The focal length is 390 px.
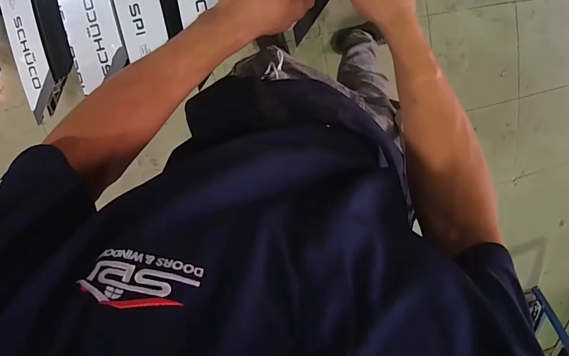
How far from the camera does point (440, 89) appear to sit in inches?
13.90

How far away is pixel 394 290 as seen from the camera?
0.787ft

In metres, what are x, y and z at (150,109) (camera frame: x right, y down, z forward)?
(-0.125, -0.062, 0.342)

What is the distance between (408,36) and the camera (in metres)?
0.348

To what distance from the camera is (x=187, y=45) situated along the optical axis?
0.343 metres

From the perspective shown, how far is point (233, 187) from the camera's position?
10.97 inches

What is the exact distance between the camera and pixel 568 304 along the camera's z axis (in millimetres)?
2287

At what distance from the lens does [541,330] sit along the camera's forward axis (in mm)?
2011

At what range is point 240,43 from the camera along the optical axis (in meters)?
0.351

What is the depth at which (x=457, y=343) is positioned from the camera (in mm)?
216
